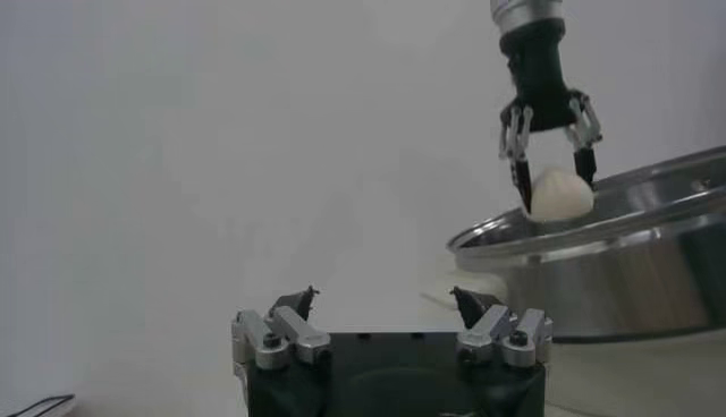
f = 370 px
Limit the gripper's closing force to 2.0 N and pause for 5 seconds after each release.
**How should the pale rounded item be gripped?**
Hold it gently with light pressure so it doesn't get squashed.

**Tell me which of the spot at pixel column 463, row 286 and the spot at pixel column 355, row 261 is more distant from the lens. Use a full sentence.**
Out of the spot at pixel column 463, row 286 and the spot at pixel column 355, row 261, the one further from the camera is the spot at pixel column 355, row 261.

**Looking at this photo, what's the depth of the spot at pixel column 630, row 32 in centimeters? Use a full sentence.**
The camera is separated from the spot at pixel column 630, row 32 by 70.0 centimetres.

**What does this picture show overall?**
A robot arm's gripper holds a soft-looking white object beside a large shiny metal vessel, with another gripper in the foreground against a pale background.

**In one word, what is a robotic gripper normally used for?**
Grasping

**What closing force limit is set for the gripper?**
2.0 N

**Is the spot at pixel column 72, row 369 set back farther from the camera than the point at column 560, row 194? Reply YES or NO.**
YES

